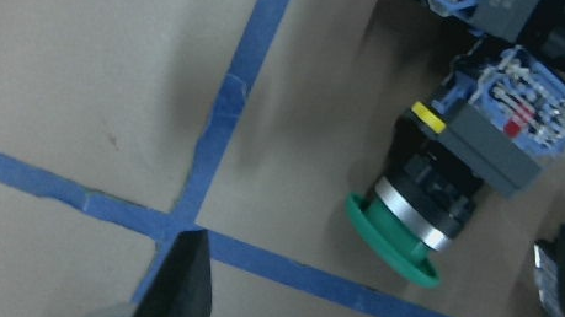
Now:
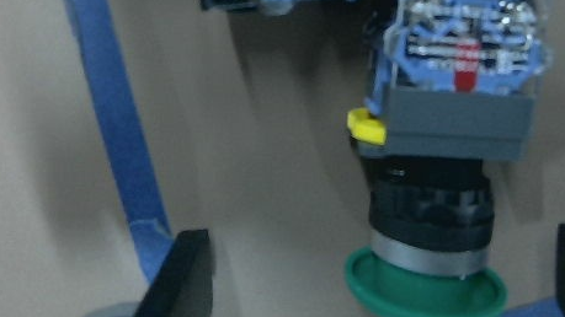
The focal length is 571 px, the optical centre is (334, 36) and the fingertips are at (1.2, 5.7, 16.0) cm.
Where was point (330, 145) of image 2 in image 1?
[383, 113]
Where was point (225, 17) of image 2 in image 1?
out of view
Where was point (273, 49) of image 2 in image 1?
[394, 30]
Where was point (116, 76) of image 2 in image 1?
out of view
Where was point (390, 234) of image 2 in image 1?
[398, 188]
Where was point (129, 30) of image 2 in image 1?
out of view
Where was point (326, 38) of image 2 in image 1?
[429, 47]
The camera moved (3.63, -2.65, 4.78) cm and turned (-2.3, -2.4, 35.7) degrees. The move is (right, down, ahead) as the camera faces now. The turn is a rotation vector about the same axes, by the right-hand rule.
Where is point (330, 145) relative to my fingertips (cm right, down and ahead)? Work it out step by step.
In image 1: (383, 113)
Lens distortion: small
With the camera's turn undone = (383, 113) rotated by (2.3, 2.4, -35.7) degrees = (434, 41)
Disparity in x = 434 − 330 = 104 px
Pixels from centre = 434 − 334 = 100 px
Depth = (focal length × move right − pixels from centre × move ahead) ÷ disparity = (571 × 3.63 − 100 × 4.78) ÷ 104 = (2072.73 − 478) ÷ 104 = 1594.73 ÷ 104 = 15.3 cm
Right of the camera = (x − centre x) × depth ÷ focal length = (330 − 334) × 15.3 ÷ 571 = -0.1 cm
Down from the camera = (y − centre y) × depth ÷ focal length = (145 − 36) × 15.3 ÷ 571 = 2.9 cm
From the fingertips = (right, down, depth) − fingertips = (-0.1, 2.9, 15.3) − (1.2, 5.7, 16.0) = (-1.3, -2.8, -0.7) cm
Between the fingers? no
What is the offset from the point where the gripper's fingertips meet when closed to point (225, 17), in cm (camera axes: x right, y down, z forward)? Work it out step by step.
In image 1: out of view, so can't triangulate
Estimated depth ≈ 14.4 cm
Right of the camera = (x − centre x) × depth ÷ focal length = (225 − 334) × 14.4 ÷ 571 = -2.7 cm
Down from the camera = (y − centre y) × depth ÷ focal length = (17 − 36) × 14.4 ÷ 571 = -0.5 cm
From the fingertips = (right, down, depth) − fingertips = (-2.7, -0.5, 14.4) − (1.2, 5.7, 16.0) = (-3.9, -6.2, -1.6) cm
Between the fingers? no
